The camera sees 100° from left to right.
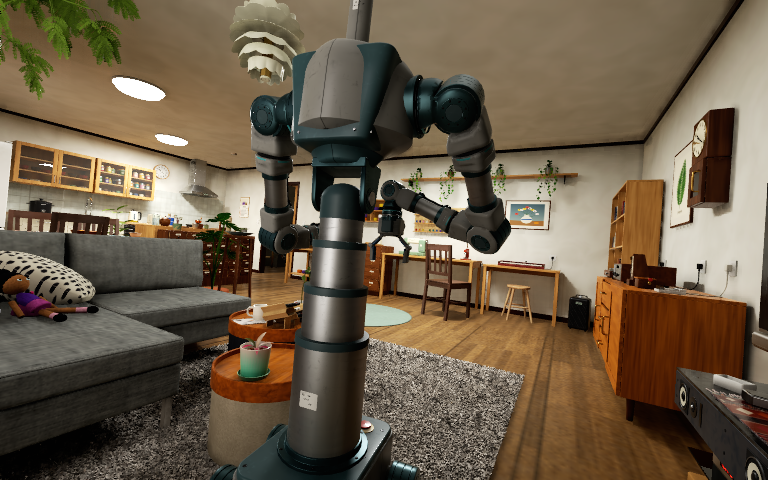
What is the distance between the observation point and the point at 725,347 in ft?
5.17

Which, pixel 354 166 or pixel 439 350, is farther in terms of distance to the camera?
pixel 439 350

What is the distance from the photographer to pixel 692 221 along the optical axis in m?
2.33

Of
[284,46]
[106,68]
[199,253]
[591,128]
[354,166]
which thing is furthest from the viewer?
[591,128]

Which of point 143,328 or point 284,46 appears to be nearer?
point 143,328

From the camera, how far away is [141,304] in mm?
1877

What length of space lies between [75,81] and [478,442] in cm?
524.5

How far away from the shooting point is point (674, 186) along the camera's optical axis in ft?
8.97

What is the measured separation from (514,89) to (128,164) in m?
6.92

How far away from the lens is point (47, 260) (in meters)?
1.71

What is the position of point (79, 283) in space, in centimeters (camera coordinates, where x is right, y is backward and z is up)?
(-166.4, -178.1, -23.8)

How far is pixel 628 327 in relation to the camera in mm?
1760

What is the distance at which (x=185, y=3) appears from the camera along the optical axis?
2.27 m

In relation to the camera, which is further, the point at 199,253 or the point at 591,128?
the point at 591,128

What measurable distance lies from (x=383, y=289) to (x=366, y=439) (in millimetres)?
4739

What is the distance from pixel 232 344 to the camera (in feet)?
5.91

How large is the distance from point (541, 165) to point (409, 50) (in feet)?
9.61

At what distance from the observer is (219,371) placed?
4.203 feet

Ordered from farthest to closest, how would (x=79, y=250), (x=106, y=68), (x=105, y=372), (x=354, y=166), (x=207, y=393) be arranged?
(x=106, y=68)
(x=79, y=250)
(x=207, y=393)
(x=105, y=372)
(x=354, y=166)

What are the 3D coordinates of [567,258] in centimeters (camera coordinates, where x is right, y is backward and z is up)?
(249.9, -443.9, -25.2)

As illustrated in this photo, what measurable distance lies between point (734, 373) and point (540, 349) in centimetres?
155.0

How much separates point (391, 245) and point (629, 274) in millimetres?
3817

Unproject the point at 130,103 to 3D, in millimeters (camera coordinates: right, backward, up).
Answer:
(-3283, -4221, 1768)
